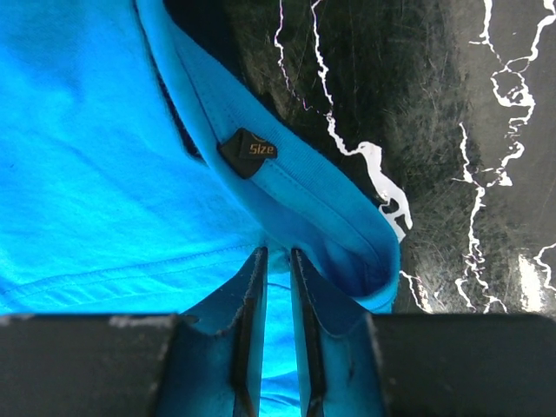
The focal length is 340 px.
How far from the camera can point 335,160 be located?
0.422ft

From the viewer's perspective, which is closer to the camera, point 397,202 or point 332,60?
point 332,60

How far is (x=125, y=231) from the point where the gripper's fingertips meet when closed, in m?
0.069

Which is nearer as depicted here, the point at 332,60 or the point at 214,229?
the point at 332,60

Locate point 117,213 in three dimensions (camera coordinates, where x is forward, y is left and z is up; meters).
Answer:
(0.146, 0.070, 0.000)

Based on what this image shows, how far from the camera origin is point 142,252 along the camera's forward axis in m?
0.160

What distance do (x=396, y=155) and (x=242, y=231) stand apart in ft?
0.228

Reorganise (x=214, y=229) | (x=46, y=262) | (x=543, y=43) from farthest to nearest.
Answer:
(x=46, y=262), (x=214, y=229), (x=543, y=43)

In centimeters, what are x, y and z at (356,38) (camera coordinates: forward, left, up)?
(10.3, -2.3, 5.3)

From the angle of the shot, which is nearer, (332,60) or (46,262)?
(332,60)

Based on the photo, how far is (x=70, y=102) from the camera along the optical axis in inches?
4.44

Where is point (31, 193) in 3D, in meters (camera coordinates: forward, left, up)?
(0.141, 0.105, 0.008)

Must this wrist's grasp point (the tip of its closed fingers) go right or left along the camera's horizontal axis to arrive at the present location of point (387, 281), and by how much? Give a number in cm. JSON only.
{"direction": "right", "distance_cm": 4.9}

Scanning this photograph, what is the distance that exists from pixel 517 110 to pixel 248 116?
8.9 cm

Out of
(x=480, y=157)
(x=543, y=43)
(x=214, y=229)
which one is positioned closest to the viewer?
(x=543, y=43)

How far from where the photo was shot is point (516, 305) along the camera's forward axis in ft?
0.544

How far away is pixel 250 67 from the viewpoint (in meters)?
0.111

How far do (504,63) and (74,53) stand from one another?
0.132m

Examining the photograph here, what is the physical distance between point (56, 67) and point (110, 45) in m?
0.020

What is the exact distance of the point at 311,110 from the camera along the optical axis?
11.8 cm

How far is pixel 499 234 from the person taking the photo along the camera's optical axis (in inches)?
5.57

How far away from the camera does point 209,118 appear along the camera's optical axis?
0.112m

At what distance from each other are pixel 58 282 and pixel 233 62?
148mm

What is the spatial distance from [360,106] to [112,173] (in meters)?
0.097

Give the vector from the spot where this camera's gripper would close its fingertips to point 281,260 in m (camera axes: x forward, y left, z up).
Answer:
(0.005, -0.002, -0.002)

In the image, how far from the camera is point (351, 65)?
0.108 meters

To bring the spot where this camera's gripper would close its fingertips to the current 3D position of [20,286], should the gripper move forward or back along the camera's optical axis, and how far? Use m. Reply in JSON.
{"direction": "forward", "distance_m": 0.030}
